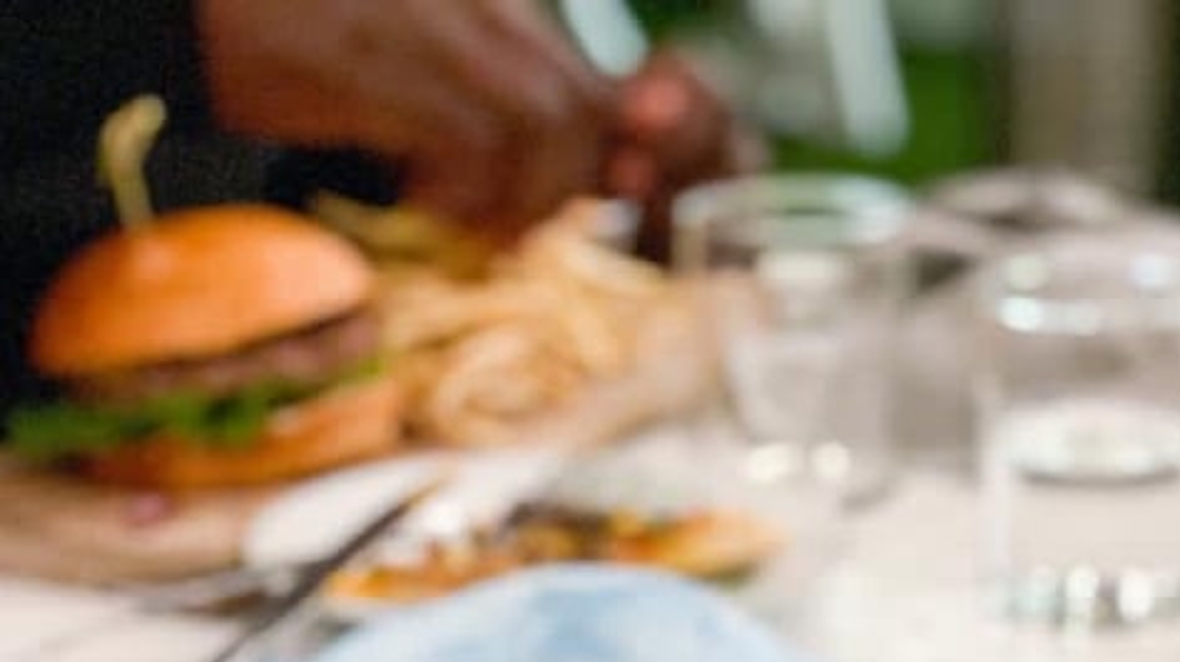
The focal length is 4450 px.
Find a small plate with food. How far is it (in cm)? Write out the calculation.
Position in the image: (504, 528)
Edge pixels: (250, 533), (767, 523)
Span in the image = sqrt((767 - 250)^2 + (533 - 523)^2) = 517 px
Real span: about 15.2 cm
Depth = focal length * real span / span in the image = 4450 * 15.2 / 517 = 130.8 cm
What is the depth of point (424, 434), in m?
1.49
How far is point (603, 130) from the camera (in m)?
1.63
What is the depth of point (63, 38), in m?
1.49
